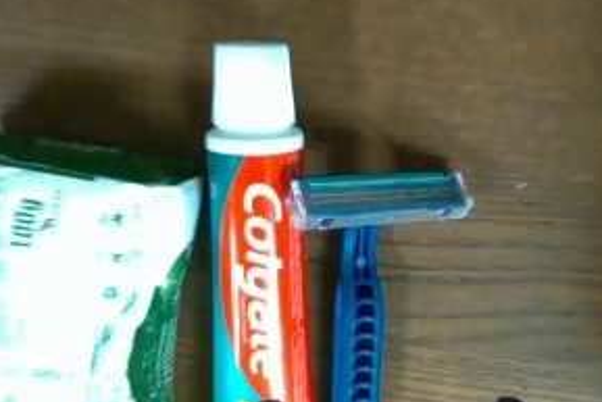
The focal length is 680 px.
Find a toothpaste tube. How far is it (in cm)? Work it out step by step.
Location: (261, 332)
Opposite edges: (213, 308), (306, 303)
Apparent size = sqrt((306 - 213)^2 + (308 - 303)^2) = 93 px
True size ≈ 2.1 cm
Depth = focal length * true size / apparent size = 680 * 2.1 / 93 = 15.4 cm
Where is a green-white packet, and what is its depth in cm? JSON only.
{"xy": [57, 221], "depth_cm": 14.0}
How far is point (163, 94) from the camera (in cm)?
16.5
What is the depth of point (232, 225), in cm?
14.7
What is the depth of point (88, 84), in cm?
16.4
